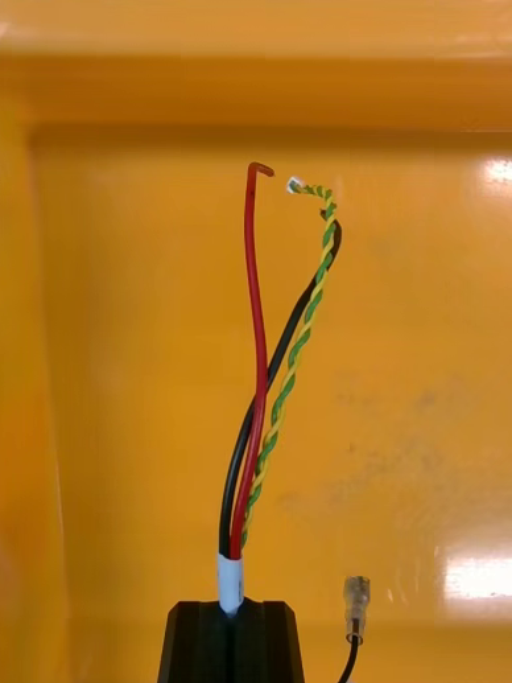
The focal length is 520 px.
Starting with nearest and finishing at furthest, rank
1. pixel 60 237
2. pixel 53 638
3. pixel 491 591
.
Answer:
1. pixel 60 237
2. pixel 53 638
3. pixel 491 591

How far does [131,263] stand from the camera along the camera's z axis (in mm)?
212

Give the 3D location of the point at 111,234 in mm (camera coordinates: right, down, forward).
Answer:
(-58, -43, 209)

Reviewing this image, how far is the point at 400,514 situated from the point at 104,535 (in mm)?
138

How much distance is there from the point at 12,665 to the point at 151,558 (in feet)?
0.233

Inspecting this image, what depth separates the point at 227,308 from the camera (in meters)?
0.217

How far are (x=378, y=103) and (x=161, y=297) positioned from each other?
10.7cm

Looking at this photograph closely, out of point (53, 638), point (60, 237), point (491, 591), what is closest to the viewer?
point (60, 237)

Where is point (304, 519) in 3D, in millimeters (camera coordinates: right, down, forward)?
(22, 82, 239)

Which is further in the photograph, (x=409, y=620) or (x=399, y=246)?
(x=409, y=620)

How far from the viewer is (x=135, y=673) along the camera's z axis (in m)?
0.252

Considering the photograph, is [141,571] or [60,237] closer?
[60,237]

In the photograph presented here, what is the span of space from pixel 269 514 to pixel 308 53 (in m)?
0.183

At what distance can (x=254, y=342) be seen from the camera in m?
0.221

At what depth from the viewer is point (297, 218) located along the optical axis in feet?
0.694

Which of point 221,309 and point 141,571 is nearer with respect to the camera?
point 221,309

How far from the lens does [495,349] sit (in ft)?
0.745

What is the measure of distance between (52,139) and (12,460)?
12.4cm

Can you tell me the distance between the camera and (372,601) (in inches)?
9.84

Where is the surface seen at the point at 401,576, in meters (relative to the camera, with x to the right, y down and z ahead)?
(0.070, 0.113, 0.247)

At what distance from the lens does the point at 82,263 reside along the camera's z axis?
0.211 m

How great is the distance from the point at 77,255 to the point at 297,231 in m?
0.090

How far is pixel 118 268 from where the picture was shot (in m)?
0.212
